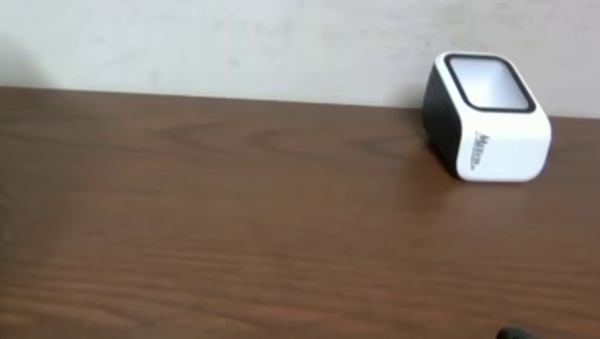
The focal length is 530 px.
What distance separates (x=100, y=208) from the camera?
40.0 centimetres

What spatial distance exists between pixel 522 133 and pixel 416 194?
110 millimetres

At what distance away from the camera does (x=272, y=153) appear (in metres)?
0.513

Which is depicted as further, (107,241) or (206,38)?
(206,38)

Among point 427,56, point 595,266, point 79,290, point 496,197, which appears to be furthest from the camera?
point 427,56

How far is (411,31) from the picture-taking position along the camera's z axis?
61.1cm

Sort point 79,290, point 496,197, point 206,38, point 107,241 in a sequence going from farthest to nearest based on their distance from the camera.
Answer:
point 206,38 > point 496,197 > point 107,241 > point 79,290

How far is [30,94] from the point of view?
1.802ft

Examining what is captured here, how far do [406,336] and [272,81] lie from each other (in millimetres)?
354

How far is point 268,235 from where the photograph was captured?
1.326 ft

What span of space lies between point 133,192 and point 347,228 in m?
0.176

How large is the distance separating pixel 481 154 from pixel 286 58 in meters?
0.231

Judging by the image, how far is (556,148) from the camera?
0.615 meters

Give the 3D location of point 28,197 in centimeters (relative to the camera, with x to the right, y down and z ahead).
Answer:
(-21.5, 2.2, 39.7)

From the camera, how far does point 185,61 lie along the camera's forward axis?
581mm

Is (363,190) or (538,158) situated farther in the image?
(538,158)

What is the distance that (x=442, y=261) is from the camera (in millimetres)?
411

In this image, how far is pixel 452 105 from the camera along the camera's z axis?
51.2 centimetres

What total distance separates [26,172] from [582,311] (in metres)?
0.434

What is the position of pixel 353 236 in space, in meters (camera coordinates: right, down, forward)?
(0.040, 0.052, 0.419)

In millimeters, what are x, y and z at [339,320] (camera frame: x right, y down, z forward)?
(24, 95, 343)

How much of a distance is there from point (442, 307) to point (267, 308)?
0.389ft

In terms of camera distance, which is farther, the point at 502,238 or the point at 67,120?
the point at 67,120
